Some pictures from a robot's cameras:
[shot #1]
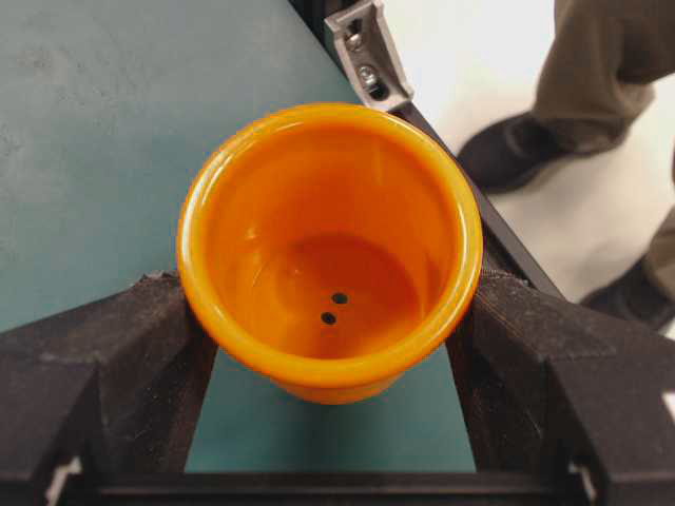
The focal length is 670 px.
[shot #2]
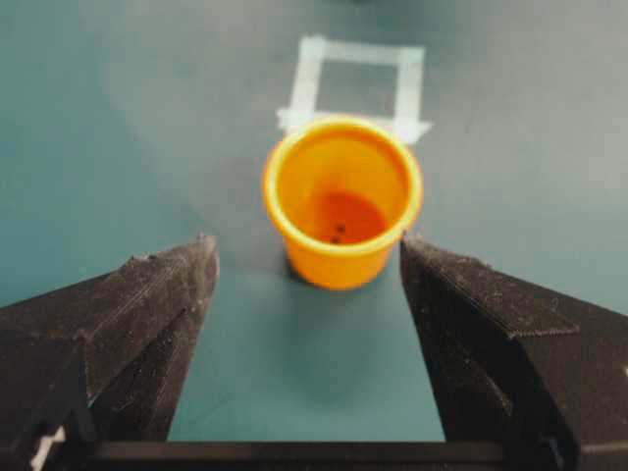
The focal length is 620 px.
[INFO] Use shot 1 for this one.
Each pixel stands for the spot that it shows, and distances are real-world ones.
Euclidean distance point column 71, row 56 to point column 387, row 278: 6 inches
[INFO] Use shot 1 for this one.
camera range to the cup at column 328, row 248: 7 inches
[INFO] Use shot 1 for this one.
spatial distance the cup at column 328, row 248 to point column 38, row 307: 4 inches
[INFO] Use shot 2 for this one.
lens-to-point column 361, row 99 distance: 12 inches
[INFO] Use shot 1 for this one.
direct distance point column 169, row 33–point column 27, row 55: 2 inches
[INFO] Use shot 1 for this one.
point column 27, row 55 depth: 9 inches
